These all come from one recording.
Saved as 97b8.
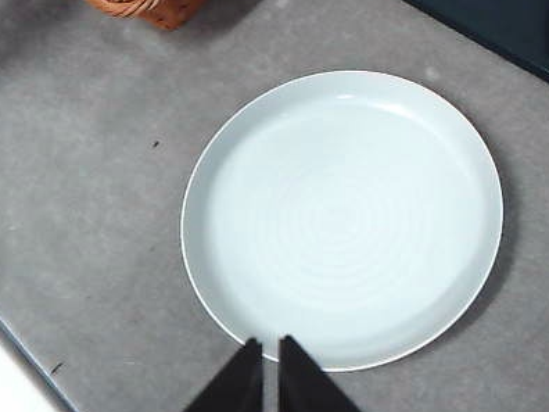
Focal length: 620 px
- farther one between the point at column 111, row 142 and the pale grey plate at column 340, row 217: The point at column 111, row 142.
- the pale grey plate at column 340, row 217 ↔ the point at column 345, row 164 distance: 1.4 inches.
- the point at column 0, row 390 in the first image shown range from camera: 15.2 inches.
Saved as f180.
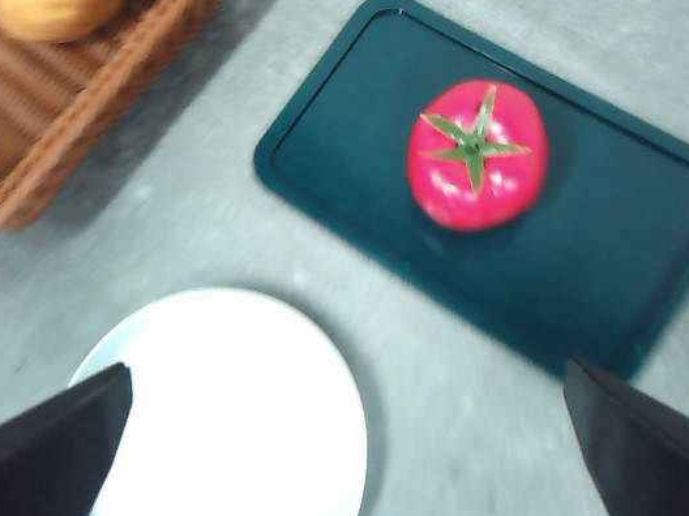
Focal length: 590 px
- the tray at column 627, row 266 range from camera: 13.4 inches.
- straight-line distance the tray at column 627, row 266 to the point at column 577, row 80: 4.8 inches.
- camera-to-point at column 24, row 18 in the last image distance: 14.1 inches.
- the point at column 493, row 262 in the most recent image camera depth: 13.8 inches.
